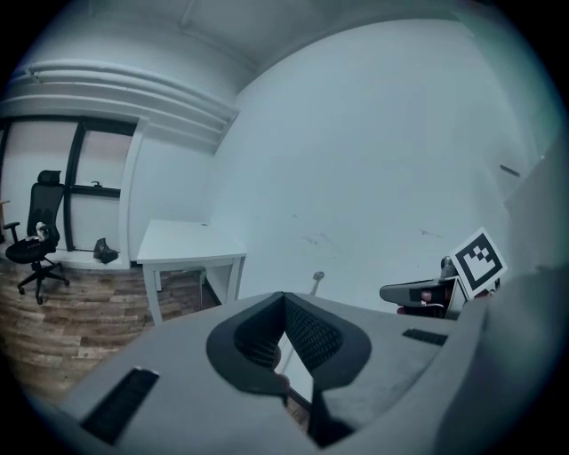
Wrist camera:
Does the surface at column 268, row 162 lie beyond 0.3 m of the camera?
Yes.
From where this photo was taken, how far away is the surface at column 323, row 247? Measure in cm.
51.0 cm.
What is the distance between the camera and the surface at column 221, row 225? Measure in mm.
1168 mm.
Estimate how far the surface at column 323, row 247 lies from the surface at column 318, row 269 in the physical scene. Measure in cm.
9.2 cm.
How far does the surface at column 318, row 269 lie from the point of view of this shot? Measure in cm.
51.4 cm.
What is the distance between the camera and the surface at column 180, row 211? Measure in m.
1.491 m.
